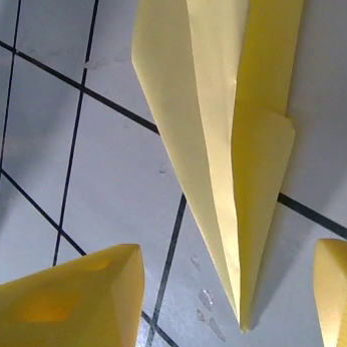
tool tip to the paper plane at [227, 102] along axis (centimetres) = 7.6
